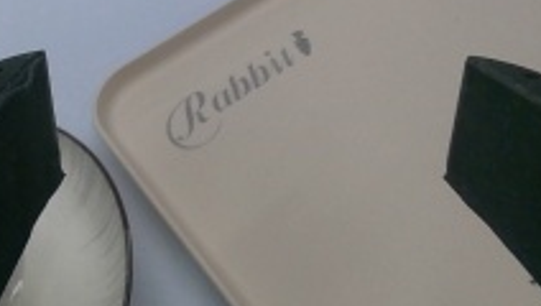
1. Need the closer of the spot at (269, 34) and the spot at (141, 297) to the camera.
The spot at (141, 297).
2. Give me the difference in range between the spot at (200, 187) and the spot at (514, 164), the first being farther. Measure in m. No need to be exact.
0.18 metres.
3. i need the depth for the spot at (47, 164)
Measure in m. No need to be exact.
0.10 metres.
